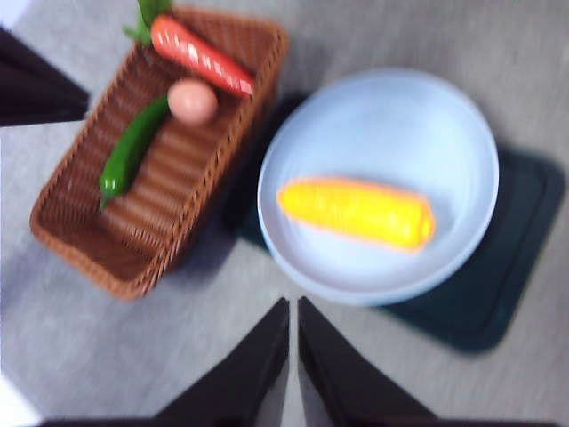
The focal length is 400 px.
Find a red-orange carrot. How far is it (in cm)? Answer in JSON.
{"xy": [201, 55], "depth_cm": 42.7}
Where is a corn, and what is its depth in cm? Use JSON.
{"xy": [356, 210], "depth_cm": 31.3}
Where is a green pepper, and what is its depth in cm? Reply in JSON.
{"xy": [131, 148], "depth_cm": 44.1}
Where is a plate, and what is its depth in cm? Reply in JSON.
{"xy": [392, 116], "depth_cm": 36.9}
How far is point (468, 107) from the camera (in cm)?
31.9
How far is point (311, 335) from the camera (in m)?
0.09
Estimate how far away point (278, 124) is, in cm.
42.5
